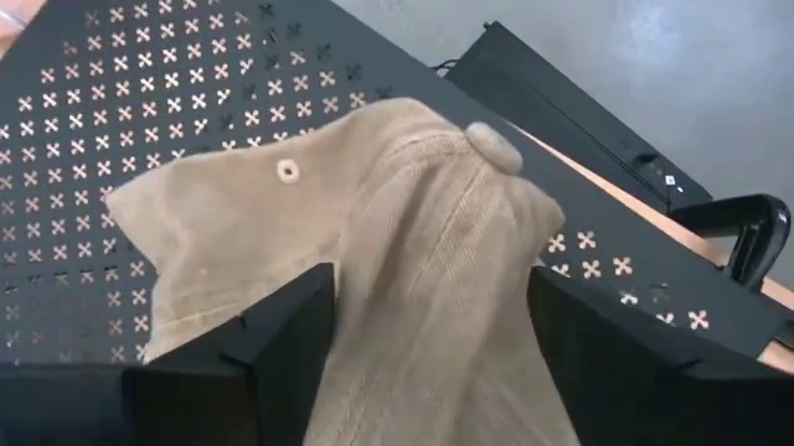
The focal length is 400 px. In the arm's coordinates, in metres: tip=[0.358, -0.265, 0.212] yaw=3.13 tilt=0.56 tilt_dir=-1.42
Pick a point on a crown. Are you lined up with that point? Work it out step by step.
Crown: at (422, 248)
Spot straight below the gripper: (435, 290)
Offset right in the picture ≈ -0.004 m
Offset up in the picture ≈ 0.011 m
Picture right, in the arm's axes = (cos(yaw), sin(yaw)) = (cos(3.13), sin(3.13)) = (-1.000, 0.012)
Picture up, in the arm's axes = (-sin(yaw), cos(yaw)) = (-0.012, -1.000)
Move = offset right × picture right + offset up × picture up = -0.004 × (-1.000, 0.012) + 0.011 × (-0.012, -1.000) = (0.004, -0.011) m
Goal = tip + move = (0.358, -0.265) + (0.004, -0.011) = (0.362, -0.276) m
Distance to move = √(0.004² + (-0.011)²) = 0.012 m
Lined up (within 0.02 m)? 0.012 < 0.02, so yes
